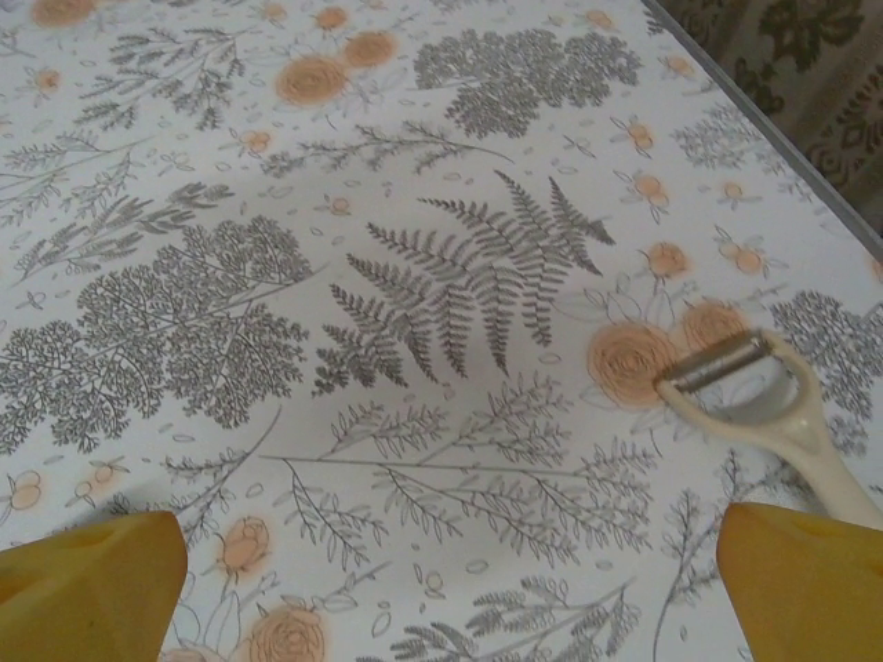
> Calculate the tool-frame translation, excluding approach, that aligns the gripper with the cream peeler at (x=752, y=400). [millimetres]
right 129 mm, down 50 mm
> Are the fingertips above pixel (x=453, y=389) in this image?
no
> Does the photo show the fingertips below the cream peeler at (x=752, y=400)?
yes
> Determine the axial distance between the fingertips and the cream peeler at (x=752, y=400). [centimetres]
12.1 cm
